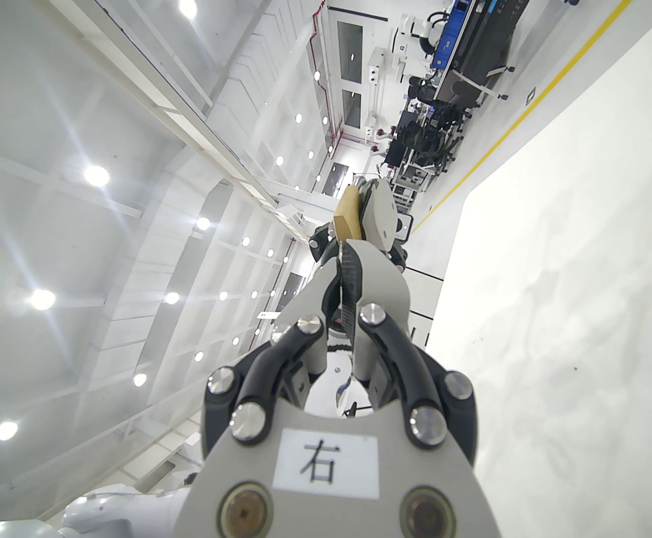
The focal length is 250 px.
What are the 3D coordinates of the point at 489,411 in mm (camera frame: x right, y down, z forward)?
(205, 200, 294)

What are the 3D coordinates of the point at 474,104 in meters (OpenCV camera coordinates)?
(2.059, -2.095, 3.317)

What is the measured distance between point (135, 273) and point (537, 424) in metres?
4.487

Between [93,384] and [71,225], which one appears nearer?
[71,225]

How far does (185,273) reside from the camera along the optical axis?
449.8 centimetres

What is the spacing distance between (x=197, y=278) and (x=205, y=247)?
24.78 inches

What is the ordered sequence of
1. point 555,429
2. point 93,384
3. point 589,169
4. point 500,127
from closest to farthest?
point 555,429, point 589,169, point 500,127, point 93,384

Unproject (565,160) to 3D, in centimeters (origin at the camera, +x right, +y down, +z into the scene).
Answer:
(30.2, -11.9, 29.2)

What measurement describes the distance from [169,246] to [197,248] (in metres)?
0.698

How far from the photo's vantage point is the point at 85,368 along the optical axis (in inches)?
125.68

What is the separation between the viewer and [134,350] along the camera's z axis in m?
3.778

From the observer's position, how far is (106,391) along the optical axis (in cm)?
349.8

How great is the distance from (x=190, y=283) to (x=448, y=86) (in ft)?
17.244

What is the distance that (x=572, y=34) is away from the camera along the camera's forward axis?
1454 millimetres

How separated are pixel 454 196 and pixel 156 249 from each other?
14.465 ft

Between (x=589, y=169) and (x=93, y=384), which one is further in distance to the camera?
(x=93, y=384)

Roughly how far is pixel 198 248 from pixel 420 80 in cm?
475.9

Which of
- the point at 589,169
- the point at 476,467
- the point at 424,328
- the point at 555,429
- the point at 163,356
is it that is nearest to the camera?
the point at 555,429

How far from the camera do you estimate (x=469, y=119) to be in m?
3.776

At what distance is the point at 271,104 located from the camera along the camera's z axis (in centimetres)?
487.7

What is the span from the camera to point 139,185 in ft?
11.142

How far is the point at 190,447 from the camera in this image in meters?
4.504

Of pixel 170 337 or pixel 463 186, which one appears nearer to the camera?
pixel 463 186
